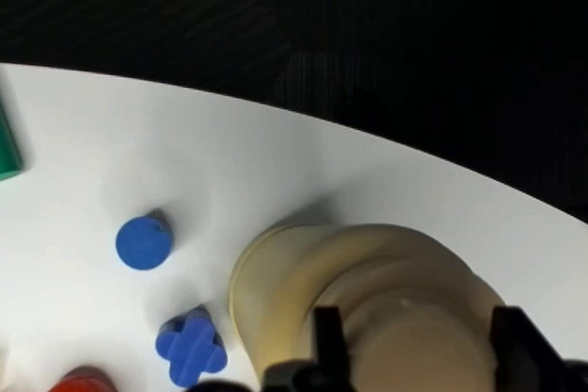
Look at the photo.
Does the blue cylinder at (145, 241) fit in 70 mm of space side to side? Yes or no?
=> Yes
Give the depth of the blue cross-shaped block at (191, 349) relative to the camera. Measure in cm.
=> Approximately 37.3 cm
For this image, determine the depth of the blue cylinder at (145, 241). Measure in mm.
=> Approximately 346 mm
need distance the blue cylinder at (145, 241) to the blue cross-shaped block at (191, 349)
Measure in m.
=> Approximately 0.071 m
